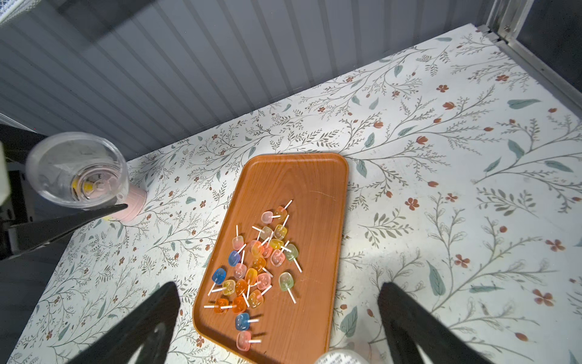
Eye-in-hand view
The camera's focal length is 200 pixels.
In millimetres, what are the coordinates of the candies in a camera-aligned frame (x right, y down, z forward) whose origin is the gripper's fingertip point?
[-44, 85, 234]
